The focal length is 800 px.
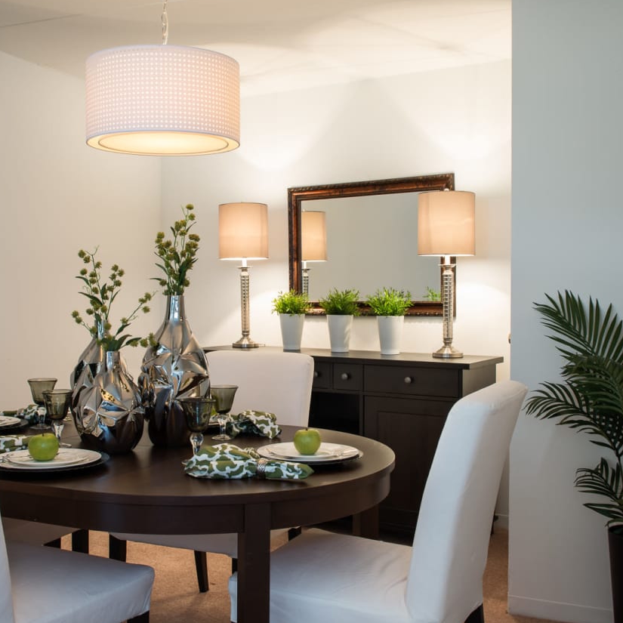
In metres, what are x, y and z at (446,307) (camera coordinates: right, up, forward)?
(0.65, 0.02, 3.88)

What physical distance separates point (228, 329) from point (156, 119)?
110 inches

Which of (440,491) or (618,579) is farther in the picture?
(618,579)

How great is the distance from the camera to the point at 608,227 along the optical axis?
2.90m

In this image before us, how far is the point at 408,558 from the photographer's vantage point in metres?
2.11

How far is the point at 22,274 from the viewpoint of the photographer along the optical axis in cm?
400

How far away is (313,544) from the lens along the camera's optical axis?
222 cm

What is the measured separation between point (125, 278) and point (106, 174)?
61 centimetres

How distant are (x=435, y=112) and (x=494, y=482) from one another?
259cm

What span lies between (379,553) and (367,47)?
8.20 feet

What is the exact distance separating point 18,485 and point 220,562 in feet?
5.96

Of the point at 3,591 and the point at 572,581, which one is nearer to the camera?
the point at 3,591

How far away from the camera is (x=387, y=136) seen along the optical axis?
14.0 ft

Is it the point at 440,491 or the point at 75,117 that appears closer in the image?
the point at 440,491

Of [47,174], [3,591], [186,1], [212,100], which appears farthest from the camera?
[47,174]

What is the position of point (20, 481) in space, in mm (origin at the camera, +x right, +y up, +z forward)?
(-692, -404, 1917)

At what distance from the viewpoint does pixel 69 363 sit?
4325 millimetres

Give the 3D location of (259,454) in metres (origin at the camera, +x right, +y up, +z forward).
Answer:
(-0.14, -0.37, 2.09)

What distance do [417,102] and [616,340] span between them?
6.17 feet

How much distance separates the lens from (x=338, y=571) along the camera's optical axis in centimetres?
202

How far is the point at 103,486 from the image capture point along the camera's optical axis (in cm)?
184

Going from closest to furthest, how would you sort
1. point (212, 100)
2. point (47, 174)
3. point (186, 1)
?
1. point (212, 100)
2. point (186, 1)
3. point (47, 174)

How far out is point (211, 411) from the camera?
2.28 metres
